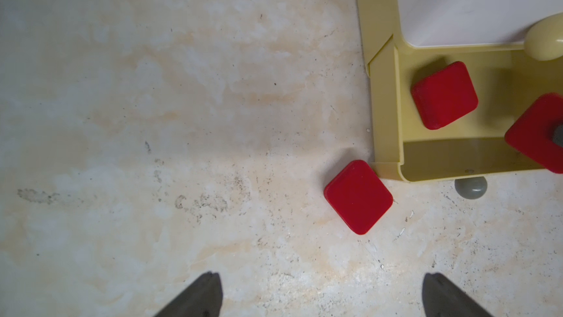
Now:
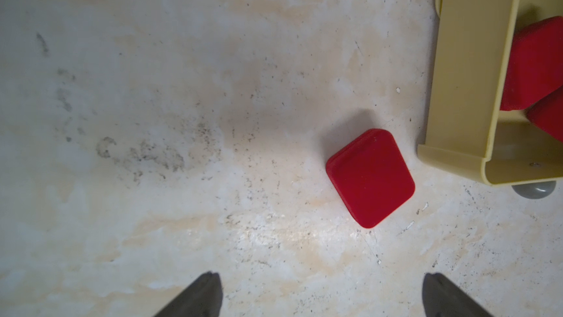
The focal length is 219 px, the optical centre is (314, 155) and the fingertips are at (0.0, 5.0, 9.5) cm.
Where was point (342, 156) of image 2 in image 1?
[332, 183]
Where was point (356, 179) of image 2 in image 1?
[344, 198]
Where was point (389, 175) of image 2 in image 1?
[370, 192]
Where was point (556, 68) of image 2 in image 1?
[465, 96]
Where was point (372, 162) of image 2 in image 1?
[354, 184]
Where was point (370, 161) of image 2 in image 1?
[353, 183]
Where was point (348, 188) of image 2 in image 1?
[340, 206]
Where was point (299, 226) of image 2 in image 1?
[311, 242]
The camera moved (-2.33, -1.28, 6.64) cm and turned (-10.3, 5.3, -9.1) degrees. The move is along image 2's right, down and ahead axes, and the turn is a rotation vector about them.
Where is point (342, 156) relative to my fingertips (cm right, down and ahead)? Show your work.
Match in image 1: (332, 183)
Lens distortion: small
With the camera's turn undone = (332, 183) rotated by (10.3, -5.3, 9.1) degrees = (310, 144)
Disparity in x = 310 - 342 = -32 px
Pixels from centre = 310 - 314 = -4 px
Depth = (focal length * move right - pixels from centre * move ahead) / disparity = (219 * (-2.33) - (-4) * 6.64) / (-32) = (-510.27 - (-26.56)) / (-32) = -483.71 / (-32) = 15.1 cm
Right of the camera = (x - centre x) * depth / focal length = (342 - 314) * 15.1 / 219 = 1.9 cm
Down from the camera = (y - centre y) * depth / focal length = (156 - 155) * 15.1 / 219 = 0.1 cm
From the fingertips = (right, down, depth) - fingertips = (1.9, 0.1, 15.1) - (0.0, 5.0, 9.5) = (1.9, -4.9, 5.6) cm
Between the fingers? no
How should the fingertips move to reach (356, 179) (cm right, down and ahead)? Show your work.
Match in image 1: (344, 198)
Lens distortion: small
With the camera's turn undone = (344, 198) rotated by (10.3, -5.3, 9.1) degrees = (319, 161)
Disparity in x = 319 - 356 = -37 px
Pixels from centre = 319 - 314 = 5 px
Depth = (focal length * move right - pixels from centre * move ahead) / disparity = (219 * (-2.33) - 5 * 6.64) / (-37) = (-510.27 - 33.2) / (-37) = -543.47 / (-37) = 14.7 cm
Right of the camera ≈ 2.7 cm
Down from the camera ≈ 1.5 cm
From the fingertips = (right, down, depth) - fingertips = (2.7, 1.5, 14.7) - (0.0, 5.0, 9.5) = (2.7, -3.5, 5.2) cm
Between the fingers? no
